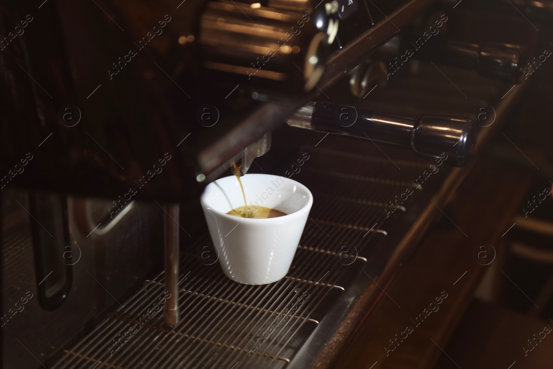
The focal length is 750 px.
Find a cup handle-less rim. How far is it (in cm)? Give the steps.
Position in the image: (263, 219)
Endpoints: (201, 203), (312, 202)
Size in pixels = √((312 - 201)² + (203 - 202)²) = 111 px
Physical size ≈ 7.4 cm
Depth = focal length × physical size / size in pixels = 750 × 7.4 / 111 = 50.0 cm
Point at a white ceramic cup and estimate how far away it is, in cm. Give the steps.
Position in the image: (256, 235)
Endpoints: (250, 284), (261, 174)
Size in pixels = √((261 - 250)² + (284 - 174)²) = 111 px
Physical size ≈ 7.3 cm
Depth = focal length × physical size / size in pixels = 750 × 7.3 / 111 = 49.3 cm
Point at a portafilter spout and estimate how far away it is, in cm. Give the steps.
Position in the image: (252, 154)
Endpoints: (233, 173), (270, 134)
Size in pixels = √((270 - 233)² + (173 - 134)²) = 54 px
Physical size ≈ 3.3 cm
Depth = focal length × physical size / size in pixels = 750 × 3.3 / 54 = 45.8 cm
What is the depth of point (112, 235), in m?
0.478
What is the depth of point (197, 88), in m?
0.330
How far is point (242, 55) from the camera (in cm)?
32.5
